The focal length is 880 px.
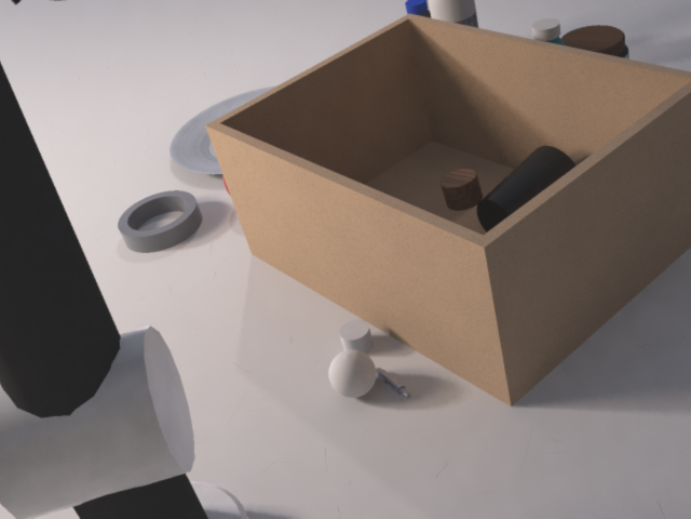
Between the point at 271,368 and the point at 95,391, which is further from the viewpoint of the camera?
the point at 271,368

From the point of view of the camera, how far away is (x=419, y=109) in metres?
1.111

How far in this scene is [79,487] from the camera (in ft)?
1.825

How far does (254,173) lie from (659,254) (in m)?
0.405

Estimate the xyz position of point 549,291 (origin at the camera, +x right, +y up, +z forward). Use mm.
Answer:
(169, -26, 728)

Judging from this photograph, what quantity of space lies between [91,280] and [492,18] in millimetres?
1045

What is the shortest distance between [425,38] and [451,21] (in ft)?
0.415

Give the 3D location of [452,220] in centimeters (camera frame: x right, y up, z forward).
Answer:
(12.1, 4.4, 98.9)

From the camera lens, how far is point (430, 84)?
1085mm

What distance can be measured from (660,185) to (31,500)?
0.572 meters

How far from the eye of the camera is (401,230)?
735mm

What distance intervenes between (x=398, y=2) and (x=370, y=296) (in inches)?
34.93

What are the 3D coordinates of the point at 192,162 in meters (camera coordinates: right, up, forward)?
(-0.210, 0.133, 1.225)

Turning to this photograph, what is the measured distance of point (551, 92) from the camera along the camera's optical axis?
930mm

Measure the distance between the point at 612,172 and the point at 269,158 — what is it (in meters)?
0.323

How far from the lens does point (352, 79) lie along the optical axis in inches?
40.40

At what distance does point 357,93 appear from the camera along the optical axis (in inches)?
40.88

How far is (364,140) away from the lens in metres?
1.069

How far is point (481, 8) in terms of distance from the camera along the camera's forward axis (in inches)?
58.08
